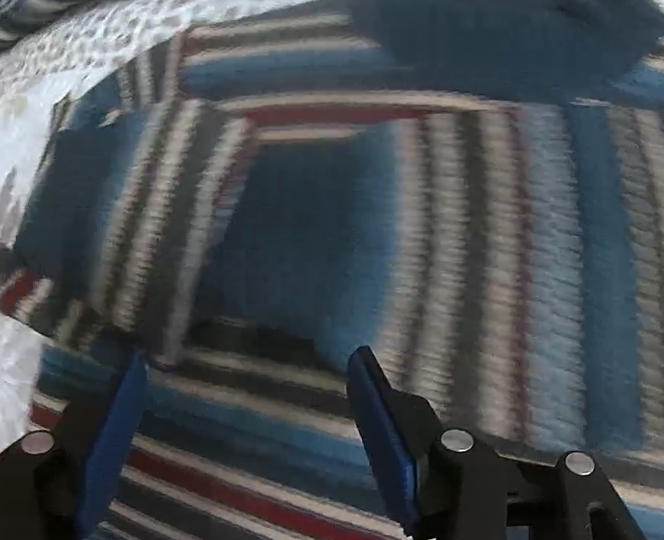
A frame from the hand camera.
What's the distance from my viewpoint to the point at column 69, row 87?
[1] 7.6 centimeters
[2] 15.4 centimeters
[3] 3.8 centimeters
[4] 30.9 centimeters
4
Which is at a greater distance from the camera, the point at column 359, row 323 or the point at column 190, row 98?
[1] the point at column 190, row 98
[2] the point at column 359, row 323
1
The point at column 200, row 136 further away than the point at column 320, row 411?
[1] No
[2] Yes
2
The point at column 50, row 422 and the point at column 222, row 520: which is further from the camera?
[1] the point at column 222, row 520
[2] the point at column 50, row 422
2
